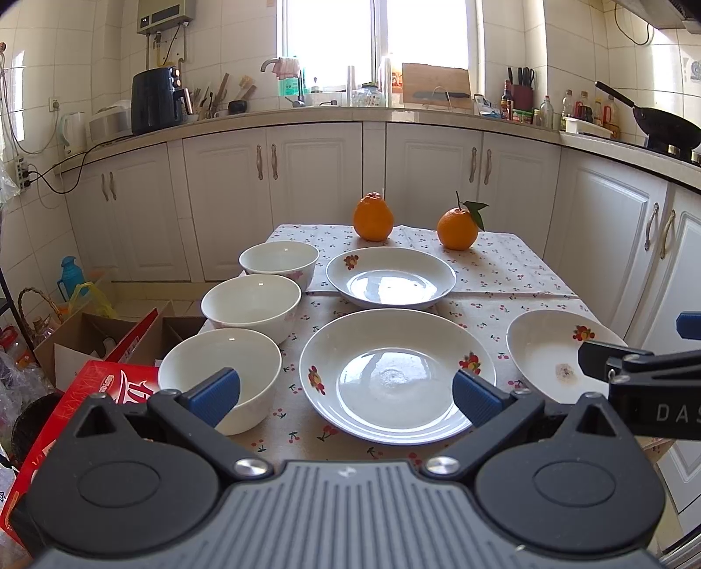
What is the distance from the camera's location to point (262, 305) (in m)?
0.397

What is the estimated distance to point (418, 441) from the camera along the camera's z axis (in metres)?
0.214

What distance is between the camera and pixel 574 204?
41.12 inches

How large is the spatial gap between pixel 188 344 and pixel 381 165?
110.1cm

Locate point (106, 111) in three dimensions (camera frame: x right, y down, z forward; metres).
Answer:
(-1.210, -0.917, 1.106)

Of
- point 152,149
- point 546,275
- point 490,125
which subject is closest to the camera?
point 546,275

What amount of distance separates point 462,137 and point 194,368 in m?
1.226

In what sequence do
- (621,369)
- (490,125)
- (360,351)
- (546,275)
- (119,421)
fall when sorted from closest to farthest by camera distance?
(119,421), (621,369), (360,351), (546,275), (490,125)

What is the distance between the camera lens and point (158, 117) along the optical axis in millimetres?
1109

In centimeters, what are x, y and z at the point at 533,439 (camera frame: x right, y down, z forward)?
(5.8, 4.5, 8.2)

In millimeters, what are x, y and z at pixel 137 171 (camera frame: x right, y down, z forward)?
(-968, -566, 1206)

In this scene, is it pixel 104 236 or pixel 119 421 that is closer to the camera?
pixel 119 421

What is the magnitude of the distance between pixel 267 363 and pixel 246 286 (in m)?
0.143

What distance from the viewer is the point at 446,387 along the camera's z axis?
0.300 metres

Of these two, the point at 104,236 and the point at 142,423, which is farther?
the point at 104,236

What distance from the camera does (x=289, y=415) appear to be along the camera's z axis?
277 millimetres

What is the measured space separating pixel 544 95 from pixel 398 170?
926 millimetres

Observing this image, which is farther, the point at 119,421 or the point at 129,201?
the point at 129,201

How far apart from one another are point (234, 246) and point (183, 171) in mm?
417

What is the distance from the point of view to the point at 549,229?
4.146 feet

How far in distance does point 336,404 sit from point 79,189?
1821 mm

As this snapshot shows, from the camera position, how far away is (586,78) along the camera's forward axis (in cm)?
105.3

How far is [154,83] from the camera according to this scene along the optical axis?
1023mm
